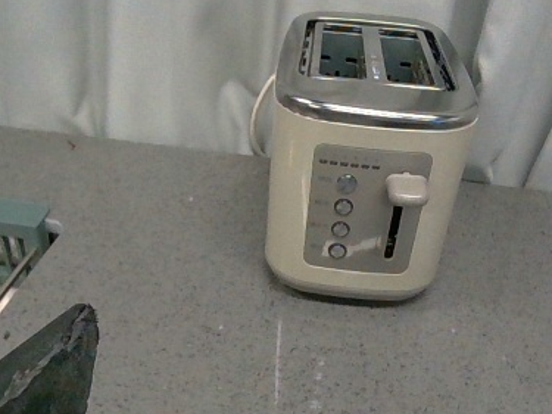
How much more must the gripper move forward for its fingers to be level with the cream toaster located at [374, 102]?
Roughly 31.2 centimetres.
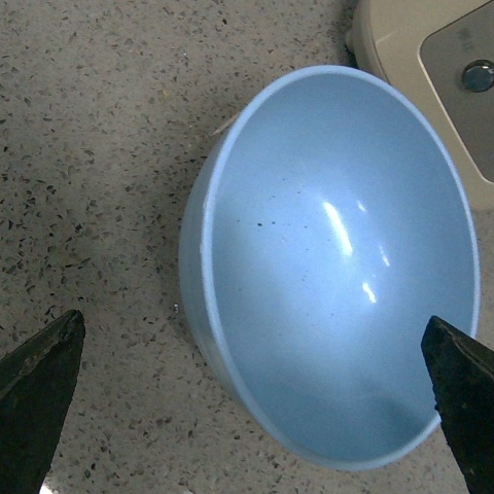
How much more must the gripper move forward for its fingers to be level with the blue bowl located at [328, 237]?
Roughly 9.5 centimetres.
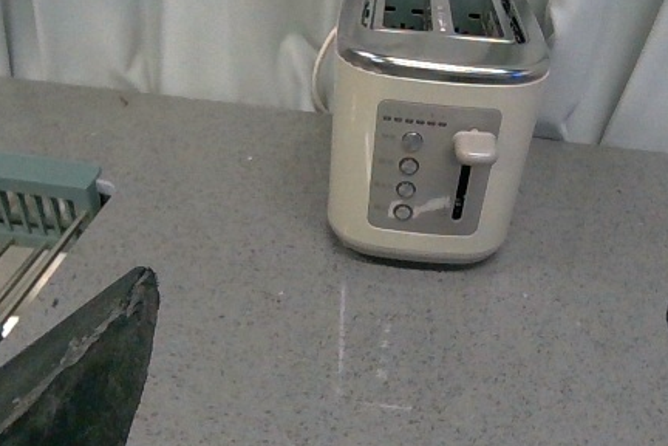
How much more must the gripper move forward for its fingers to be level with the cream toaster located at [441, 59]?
Roughly 30.7 centimetres.
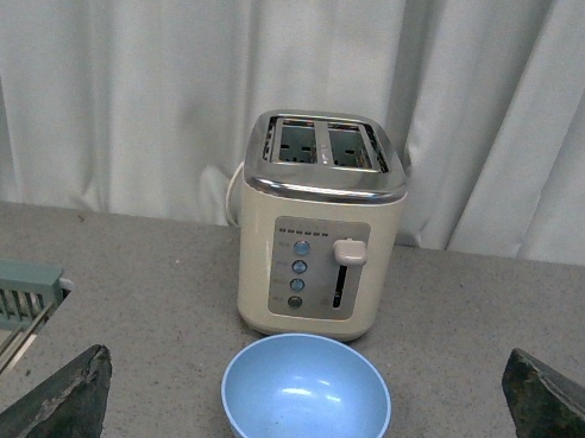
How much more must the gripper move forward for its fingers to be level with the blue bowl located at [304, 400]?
Roughly 23.9 centimetres.
